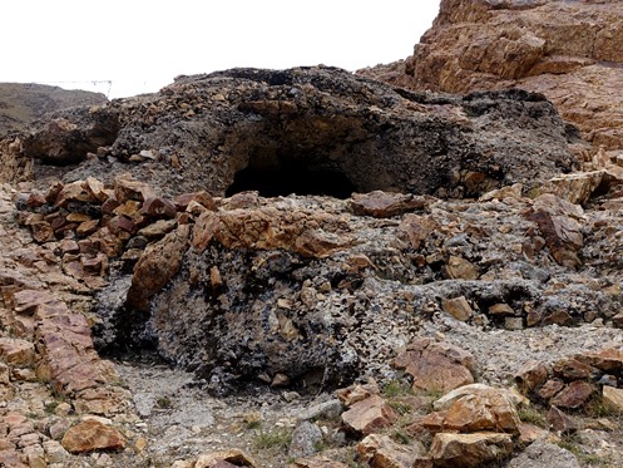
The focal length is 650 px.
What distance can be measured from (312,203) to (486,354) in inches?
123

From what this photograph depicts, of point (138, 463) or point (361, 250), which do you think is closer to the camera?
point (138, 463)

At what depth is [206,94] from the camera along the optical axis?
39.6ft

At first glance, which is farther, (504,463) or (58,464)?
(58,464)

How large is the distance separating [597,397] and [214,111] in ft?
28.3

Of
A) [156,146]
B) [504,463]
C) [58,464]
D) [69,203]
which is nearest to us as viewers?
[504,463]

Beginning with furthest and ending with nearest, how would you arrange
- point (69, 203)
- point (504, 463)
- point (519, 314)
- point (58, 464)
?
1. point (69, 203)
2. point (519, 314)
3. point (58, 464)
4. point (504, 463)

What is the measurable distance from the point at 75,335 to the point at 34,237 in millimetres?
2644

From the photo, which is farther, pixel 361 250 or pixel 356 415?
pixel 361 250

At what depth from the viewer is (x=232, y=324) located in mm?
6662

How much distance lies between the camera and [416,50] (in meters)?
20.3

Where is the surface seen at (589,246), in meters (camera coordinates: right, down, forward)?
(3.01, 0.14, 7.22)

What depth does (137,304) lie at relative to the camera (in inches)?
294

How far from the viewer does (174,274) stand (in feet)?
24.1

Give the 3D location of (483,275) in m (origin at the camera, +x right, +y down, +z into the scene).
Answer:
(1.76, 0.42, 6.80)

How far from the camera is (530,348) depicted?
5546 mm

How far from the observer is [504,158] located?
11.7 m

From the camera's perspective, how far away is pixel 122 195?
8876 millimetres

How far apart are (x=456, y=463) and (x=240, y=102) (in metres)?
9.09

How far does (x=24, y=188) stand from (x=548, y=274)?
8.90 metres

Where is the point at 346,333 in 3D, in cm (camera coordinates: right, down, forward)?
(32, 90, 595)

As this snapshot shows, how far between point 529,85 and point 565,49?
1.68 m

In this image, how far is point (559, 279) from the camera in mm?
6690
